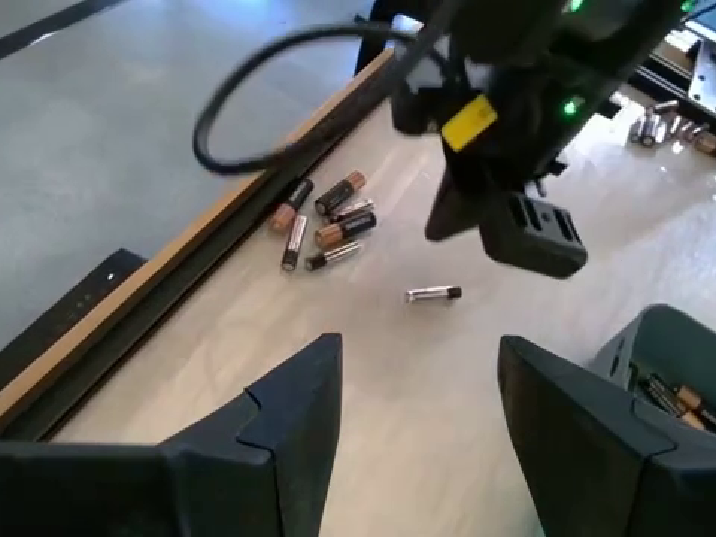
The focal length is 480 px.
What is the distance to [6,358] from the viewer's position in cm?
58.2

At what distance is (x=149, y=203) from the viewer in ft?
4.284

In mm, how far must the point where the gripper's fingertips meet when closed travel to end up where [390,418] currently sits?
204

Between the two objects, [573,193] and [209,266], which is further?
[573,193]

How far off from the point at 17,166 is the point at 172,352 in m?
1.291

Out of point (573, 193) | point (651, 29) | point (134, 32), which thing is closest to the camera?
point (651, 29)

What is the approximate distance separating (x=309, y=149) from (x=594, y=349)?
0.271 metres

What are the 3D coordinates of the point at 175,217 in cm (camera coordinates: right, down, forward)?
(-49.2, -13.8, 130.2)

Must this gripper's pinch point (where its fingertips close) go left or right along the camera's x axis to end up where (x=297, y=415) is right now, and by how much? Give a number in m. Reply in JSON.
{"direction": "left", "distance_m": 0.020}

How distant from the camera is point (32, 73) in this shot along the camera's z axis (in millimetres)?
1435

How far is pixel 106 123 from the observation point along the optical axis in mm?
1410

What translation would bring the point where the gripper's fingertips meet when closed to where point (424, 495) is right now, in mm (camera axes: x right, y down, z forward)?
(28, 113, 171)

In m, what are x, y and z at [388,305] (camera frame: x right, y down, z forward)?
(0.022, 0.026, 0.342)

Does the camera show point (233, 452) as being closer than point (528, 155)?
Yes

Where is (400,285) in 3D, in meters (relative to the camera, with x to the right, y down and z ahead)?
(0.031, 0.013, 0.354)

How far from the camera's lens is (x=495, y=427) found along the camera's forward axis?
0.315m

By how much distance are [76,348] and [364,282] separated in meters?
0.182

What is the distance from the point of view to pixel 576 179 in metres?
0.471

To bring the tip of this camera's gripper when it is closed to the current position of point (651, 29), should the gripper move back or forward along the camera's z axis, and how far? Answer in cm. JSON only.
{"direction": "forward", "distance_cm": 10.2}

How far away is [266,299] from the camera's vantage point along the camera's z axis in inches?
12.60

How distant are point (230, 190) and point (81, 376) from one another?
15.6 cm

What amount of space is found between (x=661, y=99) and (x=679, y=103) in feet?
0.067

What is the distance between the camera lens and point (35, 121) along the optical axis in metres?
1.350

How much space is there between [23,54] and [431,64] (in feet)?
5.565

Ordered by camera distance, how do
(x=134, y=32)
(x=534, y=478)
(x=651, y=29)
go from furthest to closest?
(x=134, y=32)
(x=651, y=29)
(x=534, y=478)

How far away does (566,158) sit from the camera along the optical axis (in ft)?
1.586

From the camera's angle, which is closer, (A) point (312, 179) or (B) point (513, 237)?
(B) point (513, 237)
